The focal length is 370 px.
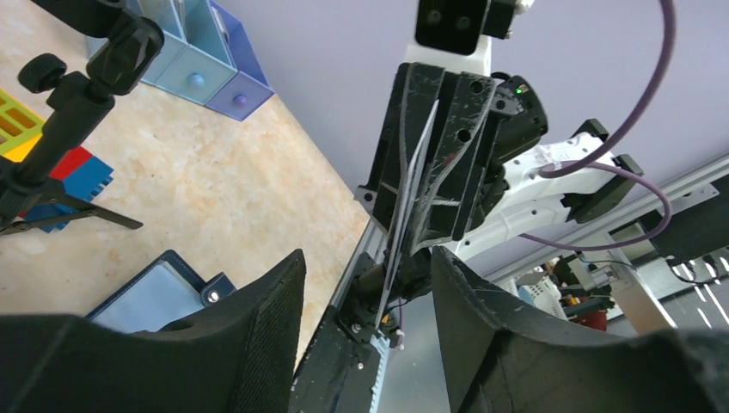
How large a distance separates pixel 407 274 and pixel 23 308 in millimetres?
400

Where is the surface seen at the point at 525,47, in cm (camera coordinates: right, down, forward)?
(28.6, -29.3, 68.1)

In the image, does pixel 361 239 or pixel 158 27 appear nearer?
pixel 158 27

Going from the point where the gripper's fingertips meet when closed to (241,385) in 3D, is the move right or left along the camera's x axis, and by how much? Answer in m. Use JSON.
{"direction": "left", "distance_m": 0.026}

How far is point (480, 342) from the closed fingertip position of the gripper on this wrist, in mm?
72

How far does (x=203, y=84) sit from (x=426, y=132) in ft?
1.341

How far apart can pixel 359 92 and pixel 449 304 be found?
735 millimetres

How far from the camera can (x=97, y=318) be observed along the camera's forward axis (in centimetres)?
26.9

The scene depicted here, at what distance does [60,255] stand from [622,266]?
1.101 meters

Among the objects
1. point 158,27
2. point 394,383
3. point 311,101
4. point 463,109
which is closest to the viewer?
point 158,27

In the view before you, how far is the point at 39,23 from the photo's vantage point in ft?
1.247

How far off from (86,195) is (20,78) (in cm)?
13.3

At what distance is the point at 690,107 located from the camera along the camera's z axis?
26.13 inches

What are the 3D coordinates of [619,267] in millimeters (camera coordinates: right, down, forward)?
(640, 156, 946)

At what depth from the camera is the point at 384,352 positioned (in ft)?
1.871

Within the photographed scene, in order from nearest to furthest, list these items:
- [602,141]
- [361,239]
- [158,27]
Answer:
[158,27]
[602,141]
[361,239]

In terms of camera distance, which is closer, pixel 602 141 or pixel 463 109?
pixel 463 109

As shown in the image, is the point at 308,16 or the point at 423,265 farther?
the point at 308,16

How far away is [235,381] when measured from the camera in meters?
0.070

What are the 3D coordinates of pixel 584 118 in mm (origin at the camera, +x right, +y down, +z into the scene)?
(409, -169, 706)

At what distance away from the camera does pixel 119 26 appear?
16.6 cm

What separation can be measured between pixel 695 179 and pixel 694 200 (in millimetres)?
175

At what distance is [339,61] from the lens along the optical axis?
2.549 feet

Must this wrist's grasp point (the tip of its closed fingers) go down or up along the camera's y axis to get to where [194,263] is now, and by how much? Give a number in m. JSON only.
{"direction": "down", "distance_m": 0.039}

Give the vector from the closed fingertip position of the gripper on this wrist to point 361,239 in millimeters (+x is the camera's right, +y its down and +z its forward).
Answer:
(-18, 45, 577)

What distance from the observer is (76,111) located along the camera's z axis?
0.629 feet

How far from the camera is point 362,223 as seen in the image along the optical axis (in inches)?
30.33
